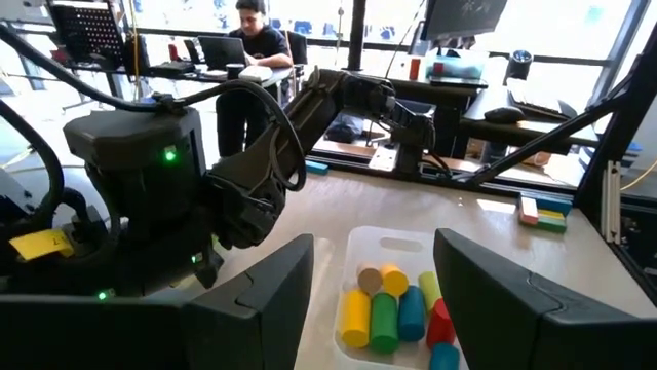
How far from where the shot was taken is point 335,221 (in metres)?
0.590

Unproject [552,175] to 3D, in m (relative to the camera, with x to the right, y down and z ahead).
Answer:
(0.528, -0.032, 0.787)

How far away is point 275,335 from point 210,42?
8.228 ft

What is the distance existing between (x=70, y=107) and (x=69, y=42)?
160.8 centimetres

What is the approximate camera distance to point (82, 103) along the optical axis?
3.495 m

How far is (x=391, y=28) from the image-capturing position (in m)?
3.101

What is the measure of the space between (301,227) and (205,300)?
511 millimetres

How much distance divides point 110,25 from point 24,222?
96.03 inches

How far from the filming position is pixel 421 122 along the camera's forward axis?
25.50 inches

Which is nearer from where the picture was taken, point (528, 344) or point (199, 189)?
point (528, 344)

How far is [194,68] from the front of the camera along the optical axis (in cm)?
220.9

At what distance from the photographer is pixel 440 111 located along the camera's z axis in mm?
973

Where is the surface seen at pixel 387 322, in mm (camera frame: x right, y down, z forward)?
(61, 144, 359)

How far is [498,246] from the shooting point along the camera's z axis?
550 millimetres

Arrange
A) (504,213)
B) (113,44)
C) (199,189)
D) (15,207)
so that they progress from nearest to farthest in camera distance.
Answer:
(15,207) → (199,189) → (504,213) → (113,44)

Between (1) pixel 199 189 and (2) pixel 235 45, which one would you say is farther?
(2) pixel 235 45

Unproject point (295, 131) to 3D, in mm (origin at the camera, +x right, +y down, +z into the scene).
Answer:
(-36, -57, 331)

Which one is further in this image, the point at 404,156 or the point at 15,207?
the point at 404,156

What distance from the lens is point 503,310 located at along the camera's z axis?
0.223 feet

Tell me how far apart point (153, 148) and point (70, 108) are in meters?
4.223

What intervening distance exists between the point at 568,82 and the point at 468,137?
300.5cm

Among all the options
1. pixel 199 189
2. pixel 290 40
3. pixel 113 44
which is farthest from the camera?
pixel 290 40

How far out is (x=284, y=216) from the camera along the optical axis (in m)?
0.595
